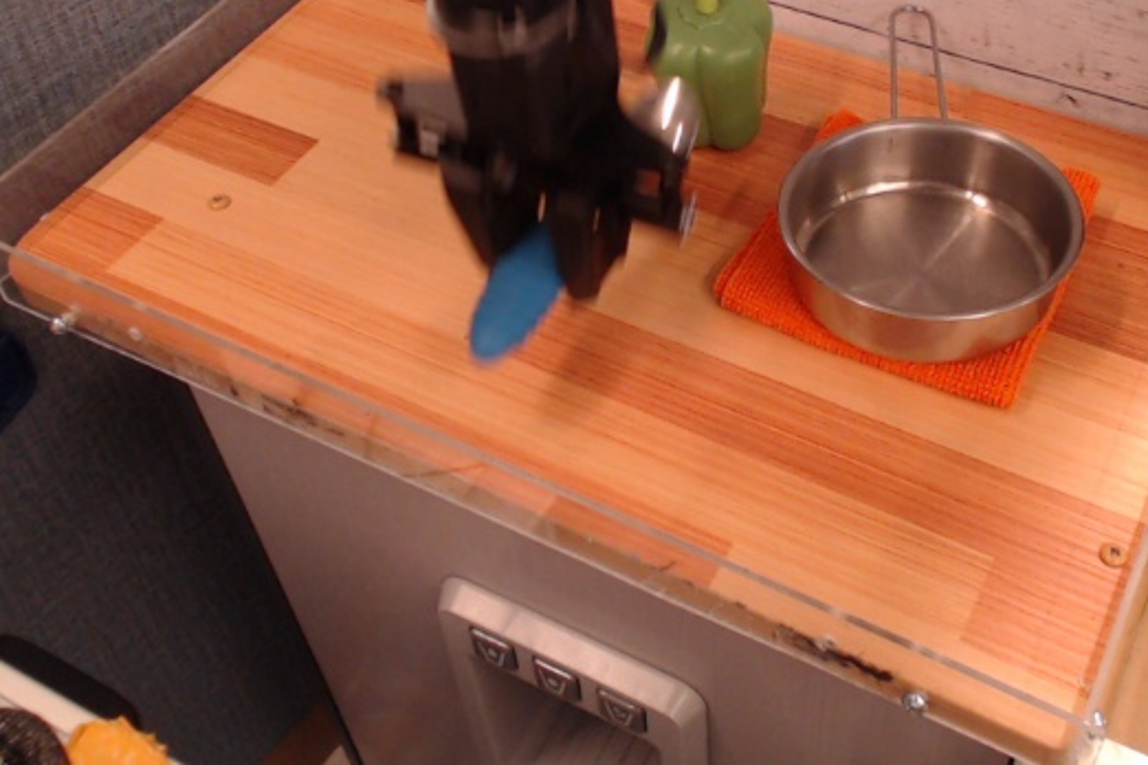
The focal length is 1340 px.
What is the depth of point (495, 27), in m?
0.35
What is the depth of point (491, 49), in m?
0.35
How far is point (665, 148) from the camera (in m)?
0.38
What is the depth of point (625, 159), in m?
0.38
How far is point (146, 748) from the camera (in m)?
0.26
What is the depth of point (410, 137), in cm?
42.0
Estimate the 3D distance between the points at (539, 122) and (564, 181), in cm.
3.1
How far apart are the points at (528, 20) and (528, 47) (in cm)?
0.7
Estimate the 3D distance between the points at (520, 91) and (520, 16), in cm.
2.6
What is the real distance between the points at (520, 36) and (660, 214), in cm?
7.2
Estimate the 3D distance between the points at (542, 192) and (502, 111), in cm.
3.9
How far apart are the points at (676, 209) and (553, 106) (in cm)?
4.7
